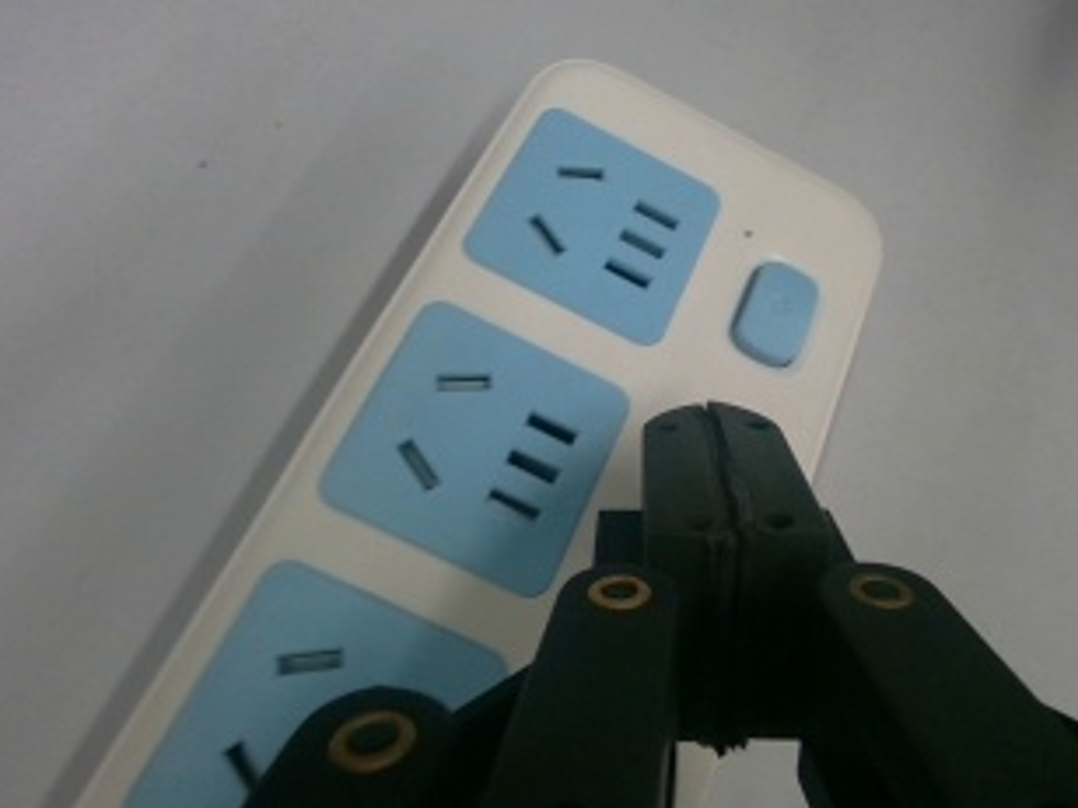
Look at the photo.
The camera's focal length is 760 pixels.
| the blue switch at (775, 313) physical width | 1.3 centimetres. |
